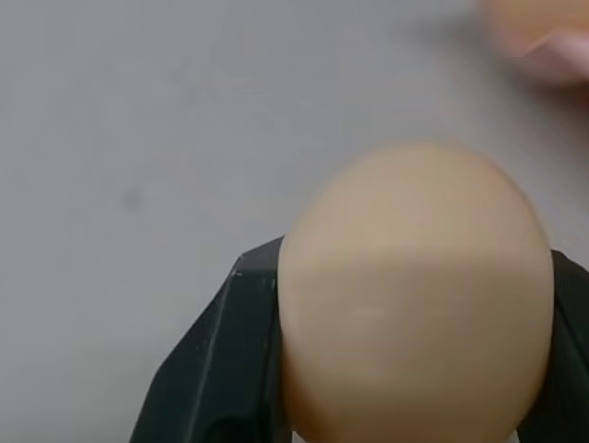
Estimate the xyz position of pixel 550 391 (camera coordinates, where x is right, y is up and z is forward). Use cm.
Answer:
(3.2, -2.1, 7.0)

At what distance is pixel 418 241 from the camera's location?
6.8 centimetres

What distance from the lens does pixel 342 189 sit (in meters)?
0.08

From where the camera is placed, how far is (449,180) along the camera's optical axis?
0.07 metres

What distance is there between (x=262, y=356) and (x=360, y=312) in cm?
1.2

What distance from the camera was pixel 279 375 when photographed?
0.226 feet

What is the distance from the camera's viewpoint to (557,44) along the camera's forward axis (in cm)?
12.0

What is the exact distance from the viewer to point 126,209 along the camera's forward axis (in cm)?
13.1

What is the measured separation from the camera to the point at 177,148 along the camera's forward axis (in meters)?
0.14

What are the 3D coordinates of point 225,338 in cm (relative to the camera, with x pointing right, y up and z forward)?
(-0.8, -1.4, 6.9)

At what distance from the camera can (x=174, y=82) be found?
0.492 feet

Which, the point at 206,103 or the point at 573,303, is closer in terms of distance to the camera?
the point at 573,303

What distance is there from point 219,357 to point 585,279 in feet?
0.16

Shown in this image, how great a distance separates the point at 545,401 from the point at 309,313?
32mm

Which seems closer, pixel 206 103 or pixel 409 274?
pixel 409 274

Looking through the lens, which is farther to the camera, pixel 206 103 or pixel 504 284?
pixel 206 103

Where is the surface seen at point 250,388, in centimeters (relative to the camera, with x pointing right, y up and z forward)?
(-0.5, -1.8, 6.2)

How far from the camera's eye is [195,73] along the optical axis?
0.495 feet

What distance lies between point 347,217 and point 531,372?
29 millimetres

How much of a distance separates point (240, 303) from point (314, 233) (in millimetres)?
13
